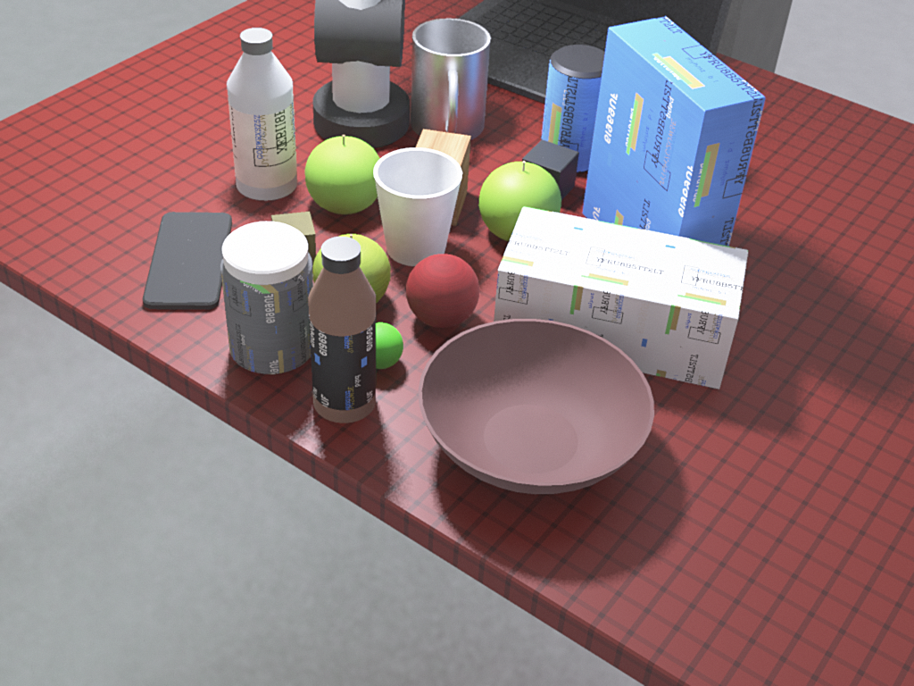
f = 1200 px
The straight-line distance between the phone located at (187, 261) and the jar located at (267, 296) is 19.6cm.
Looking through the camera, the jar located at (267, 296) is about 97.6cm away.
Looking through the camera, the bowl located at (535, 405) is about 102.2cm away.
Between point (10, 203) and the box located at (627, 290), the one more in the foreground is the box located at (627, 290).
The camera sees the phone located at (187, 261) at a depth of 113.9cm.
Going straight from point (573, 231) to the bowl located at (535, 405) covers 16.6cm.
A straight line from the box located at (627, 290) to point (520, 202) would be 17.7cm long.
